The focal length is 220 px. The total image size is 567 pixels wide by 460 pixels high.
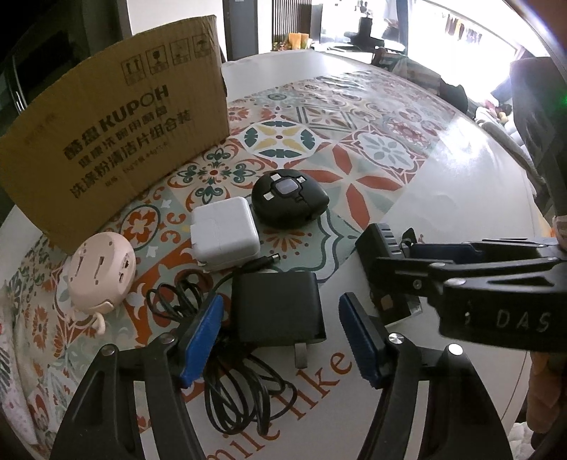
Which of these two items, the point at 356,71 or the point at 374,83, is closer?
the point at 374,83

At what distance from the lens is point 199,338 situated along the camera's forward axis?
79mm

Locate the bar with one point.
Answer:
(375, 240)

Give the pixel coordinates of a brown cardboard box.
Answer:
[117, 131]

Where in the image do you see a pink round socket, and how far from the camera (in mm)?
(101,272), 112 mm

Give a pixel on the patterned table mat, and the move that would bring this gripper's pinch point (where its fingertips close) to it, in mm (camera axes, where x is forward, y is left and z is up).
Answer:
(371, 148), offset (103, -111, 147)

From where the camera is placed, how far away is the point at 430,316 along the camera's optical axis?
13.5cm

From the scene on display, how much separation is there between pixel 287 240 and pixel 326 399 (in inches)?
4.67

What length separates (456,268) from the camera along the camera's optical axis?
0.204 ft

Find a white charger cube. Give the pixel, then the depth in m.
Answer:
(224, 237), 0.134 m

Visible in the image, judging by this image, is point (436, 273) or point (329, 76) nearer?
point (436, 273)

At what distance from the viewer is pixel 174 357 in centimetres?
6.6

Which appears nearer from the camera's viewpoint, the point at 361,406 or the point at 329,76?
the point at 361,406

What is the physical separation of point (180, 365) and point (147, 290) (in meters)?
0.104

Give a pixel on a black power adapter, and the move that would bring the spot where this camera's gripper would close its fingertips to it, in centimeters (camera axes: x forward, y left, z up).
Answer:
(278,308), offset (-1.8, 0.1, -0.1)

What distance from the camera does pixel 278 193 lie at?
156mm

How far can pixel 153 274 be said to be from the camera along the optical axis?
14.9cm

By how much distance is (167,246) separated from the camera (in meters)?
0.162

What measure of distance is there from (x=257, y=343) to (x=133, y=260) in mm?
111

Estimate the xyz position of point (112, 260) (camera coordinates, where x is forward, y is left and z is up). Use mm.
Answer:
(118, 118, -14)

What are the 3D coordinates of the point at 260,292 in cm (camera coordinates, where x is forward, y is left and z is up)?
(11.7, 1.1, -2.9)

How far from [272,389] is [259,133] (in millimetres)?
257

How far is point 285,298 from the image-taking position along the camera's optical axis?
0.116 metres
